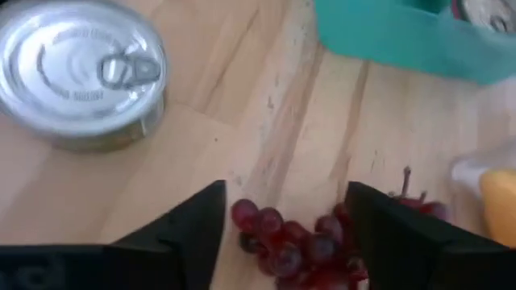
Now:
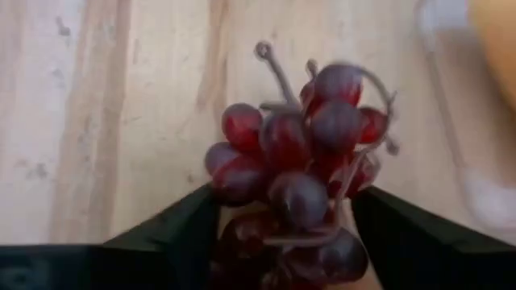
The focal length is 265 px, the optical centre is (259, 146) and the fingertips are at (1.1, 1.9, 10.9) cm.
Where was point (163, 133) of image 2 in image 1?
[308, 185]
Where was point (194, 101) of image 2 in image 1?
[328, 174]
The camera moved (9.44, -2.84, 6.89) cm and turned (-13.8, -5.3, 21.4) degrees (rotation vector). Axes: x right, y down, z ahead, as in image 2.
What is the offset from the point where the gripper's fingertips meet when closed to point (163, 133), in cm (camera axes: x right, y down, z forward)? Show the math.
In image 1: (308, 185)
Lens distortion: small
With the camera's turn undone = (308, 185) rotated by (13.8, 5.3, -21.4) degrees = (333, 97)
Parallax in x = 333 − 163 = 170 px
Pixels from centre = 333 − 259 = 74 px
Depth = (focal length × move right − pixels from centre × move ahead) ÷ parallax = (265 × 9.44 − 74 × 6.89) ÷ 170 = (2501.6 − 509.86) ÷ 170 = 1991.74 ÷ 170 = 11.7 cm
Right of the camera = (x − centre x) × depth ÷ focal length = (163 − 259) × 11.7 ÷ 265 = -4.2 cm
Down from the camera = (y − centre y) × depth ÷ focal length = (133 − 146) × 11.7 ÷ 265 = -0.6 cm
Offset = (right, down, depth) − fingertips = (-4.2, -0.6, 11.7) − (1.1, 1.9, 10.9) = (-5.3, -2.5, 0.8) cm
Between the fingers? no
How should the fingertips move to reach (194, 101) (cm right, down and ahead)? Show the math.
In image 1: (328, 174)
Lens distortion: small
With the camera's turn undone = (328, 174) rotated by (13.8, 5.3, -21.4) degrees = (349, 78)
Parallax in x = 349 − 194 = 155 px
Pixels from centre = 349 − 259 = 90 px
Depth = (focal length × move right − pixels from centre × move ahead) ÷ parallax = (265 × 9.44 − 90 × 6.89) ÷ 155 = (2501.6 − 620.1) ÷ 155 = 1881.5 ÷ 155 = 12.1 cm
Right of the camera = (x − centre x) × depth ÷ focal length = (194 − 259) × 12.1 ÷ 265 = -3.0 cm
Down from the camera = (y − centre y) × depth ÷ focal length = (101 − 146) × 12.1 ÷ 265 = -2.1 cm
Offset = (right, down, depth) − fingertips = (-3.0, -2.1, 12.1) − (1.1, 1.9, 10.9) = (-4.1, -4.0, 1.2) cm
Between the fingers? no
